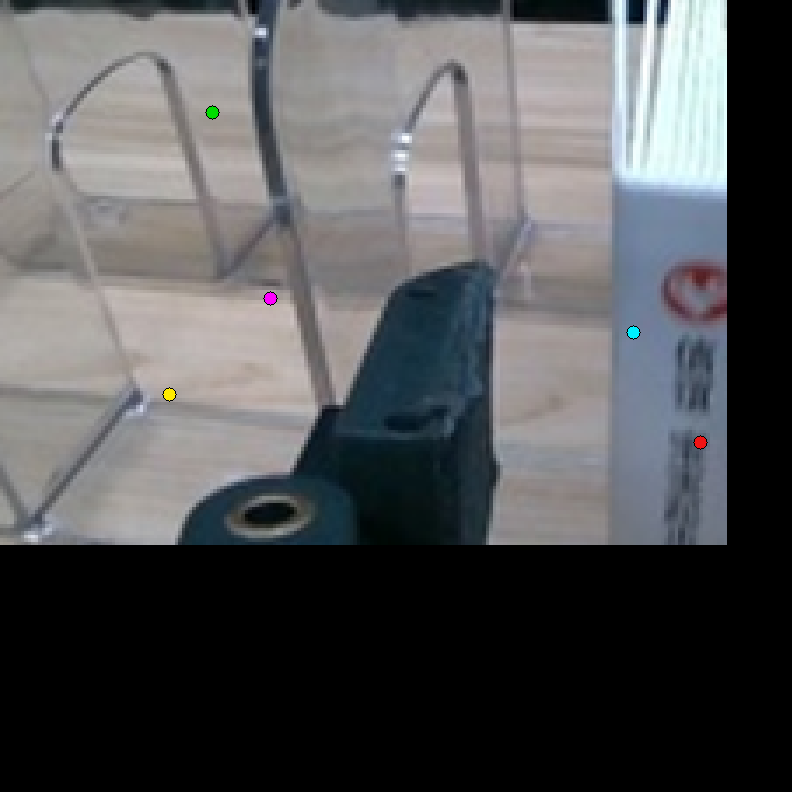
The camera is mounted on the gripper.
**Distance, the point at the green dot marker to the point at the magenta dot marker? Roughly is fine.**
About 55 mm

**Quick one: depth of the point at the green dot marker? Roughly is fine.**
About 297 mm

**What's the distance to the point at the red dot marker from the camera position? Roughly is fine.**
About 86 mm

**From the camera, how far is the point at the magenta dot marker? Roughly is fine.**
About 313 mm

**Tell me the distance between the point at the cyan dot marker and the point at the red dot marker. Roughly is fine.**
About 13 mm

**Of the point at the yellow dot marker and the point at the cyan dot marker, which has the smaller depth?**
The point at the cyan dot marker

